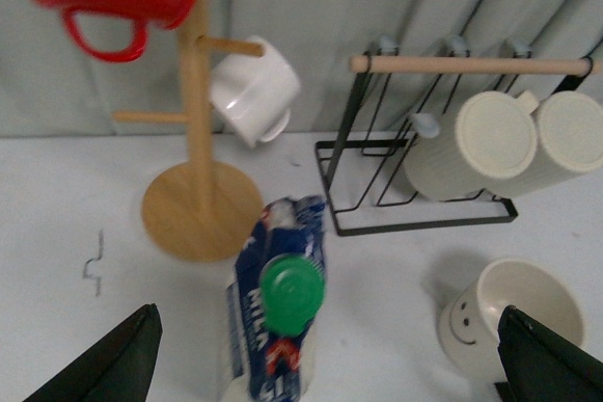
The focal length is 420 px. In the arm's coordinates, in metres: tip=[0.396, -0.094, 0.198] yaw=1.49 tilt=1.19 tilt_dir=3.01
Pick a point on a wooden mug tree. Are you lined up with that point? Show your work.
Wooden mug tree: pixel (202, 205)
Spot straight below the gripper: below the image
Gap right in the image: about -0.059 m
Gap up in the image: about 0.219 m
Image right, in the arm's axes = (cos(yaw), sin(yaw)) = (cos(1.49), sin(1.49)) = (0.081, 0.997)
Image up, in the arm's axes = (-sin(yaw), cos(yaw)) = (-0.997, 0.081)
Move = gap right * image right + gap up * image up = -0.059 * (0.081, 0.997) + 0.219 * (-0.997, 0.081) = (-0.223, -0.041) m
Target = tip + move = (0.396, -0.094) + (-0.223, -0.041) = (0.173, -0.135) m
Length of the move = sqrt((-0.223)^2 + (-0.041)^2) = 0.227 m
Lined up (within 0.02 m)? 0.227 >= 0.02, so no
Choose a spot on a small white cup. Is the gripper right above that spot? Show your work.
Small white cup: pixel (484, 144)
Spot straight below the gripper: below the image
Gap right in the image: about 0.164 m
Gap up in the image: about 0.204 m
Image right, in the arm's axes = (cos(yaw), sin(yaw)) = (cos(1.49), sin(1.49)) = (0.081, 0.997)
Image up, in the arm's axes = (-sin(yaw), cos(yaw)) = (-0.997, 0.081)
Move = gap right * image right + gap up * image up = 0.164 * (0.081, 0.997) + 0.204 * (-0.997, 0.081) = (-0.190, 0.180) m
Target = tip + move = (0.396, -0.094) + (-0.190, 0.180) = (0.206, 0.086) m
Length of the move = sqrt((-0.190)^2 + 0.180^2) = 0.262 m
Lined up (within 0.02 m)? 0.262 >= 0.02, so no
